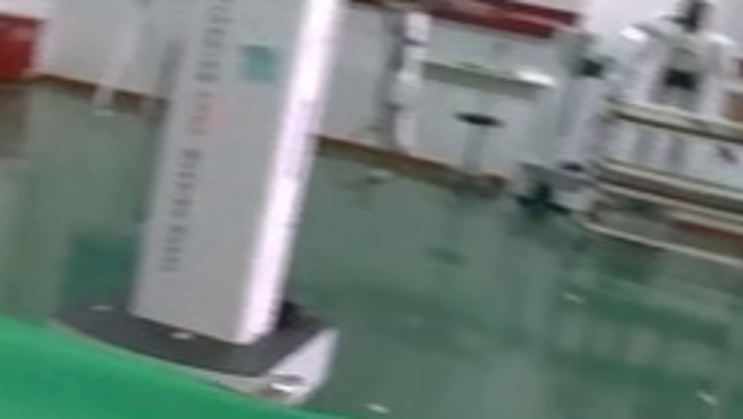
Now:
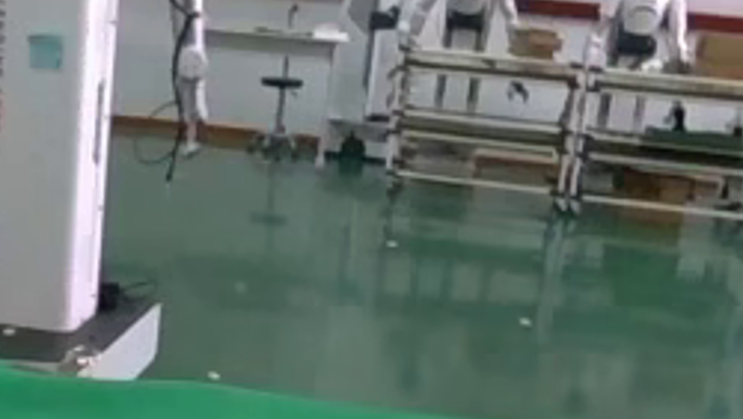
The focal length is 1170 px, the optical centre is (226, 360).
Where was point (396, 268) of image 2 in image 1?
[572, 323]
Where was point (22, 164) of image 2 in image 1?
[217, 172]
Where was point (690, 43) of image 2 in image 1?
out of view
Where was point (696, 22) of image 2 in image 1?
out of view
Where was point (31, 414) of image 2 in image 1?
out of view
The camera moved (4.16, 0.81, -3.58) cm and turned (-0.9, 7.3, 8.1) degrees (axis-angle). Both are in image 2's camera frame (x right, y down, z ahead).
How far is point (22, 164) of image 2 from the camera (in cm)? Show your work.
Match in image 1: (217, 172)
Lens distortion: small
Corrected for the turn = (217, 172) rotated by (0.9, -7.3, -8.1) degrees = (39, 165)
Shift in x = 39 - 22 = 17 px
Pixels from centre = 39 - 226 = -187 px
Depth = (focal length * move right - pixels from centre * move ahead) / shift = (1170 * 4.16 - (-187) * (-3.58)) / 17 = (4867.2 - 669.46) / 17 = 4197.74 / 17 = 246.9 cm
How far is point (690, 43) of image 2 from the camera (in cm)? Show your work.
Match in image 1: out of view, so can't triangulate
Depth by eye ≈ 587.6 cm
